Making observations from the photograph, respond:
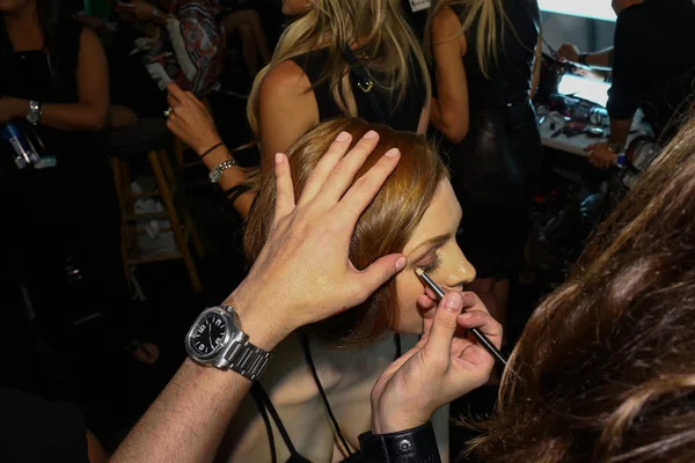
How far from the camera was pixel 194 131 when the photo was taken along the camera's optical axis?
1506mm

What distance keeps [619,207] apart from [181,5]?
290 cm

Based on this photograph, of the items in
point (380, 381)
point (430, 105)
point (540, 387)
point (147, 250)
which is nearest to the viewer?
point (540, 387)

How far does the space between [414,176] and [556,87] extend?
2286mm

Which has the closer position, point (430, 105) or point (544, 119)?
point (430, 105)

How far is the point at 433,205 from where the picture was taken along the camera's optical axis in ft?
3.51

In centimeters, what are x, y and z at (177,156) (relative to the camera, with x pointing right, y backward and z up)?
(-94, -352, 42)

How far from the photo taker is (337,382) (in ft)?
3.98

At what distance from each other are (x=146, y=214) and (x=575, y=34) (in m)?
2.35

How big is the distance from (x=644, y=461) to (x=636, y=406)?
1.6 inches

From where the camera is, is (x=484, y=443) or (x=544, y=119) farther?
(x=544, y=119)

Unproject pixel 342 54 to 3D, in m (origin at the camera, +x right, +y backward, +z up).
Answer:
(-0.01, -1.45, 0.40)

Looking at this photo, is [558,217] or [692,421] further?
[558,217]

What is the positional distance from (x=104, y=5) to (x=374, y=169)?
2.63 metres

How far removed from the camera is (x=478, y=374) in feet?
2.97

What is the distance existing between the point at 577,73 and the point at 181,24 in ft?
6.31

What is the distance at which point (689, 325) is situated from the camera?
50 centimetres

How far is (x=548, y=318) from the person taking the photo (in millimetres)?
660

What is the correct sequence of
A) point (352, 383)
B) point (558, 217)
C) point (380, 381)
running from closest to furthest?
point (380, 381) → point (352, 383) → point (558, 217)

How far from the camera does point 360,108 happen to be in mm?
1448

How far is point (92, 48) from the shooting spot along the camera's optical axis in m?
2.03

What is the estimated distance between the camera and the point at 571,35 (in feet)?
10.7

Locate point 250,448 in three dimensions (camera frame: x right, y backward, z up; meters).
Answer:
(-0.16, -1.08, -0.37)
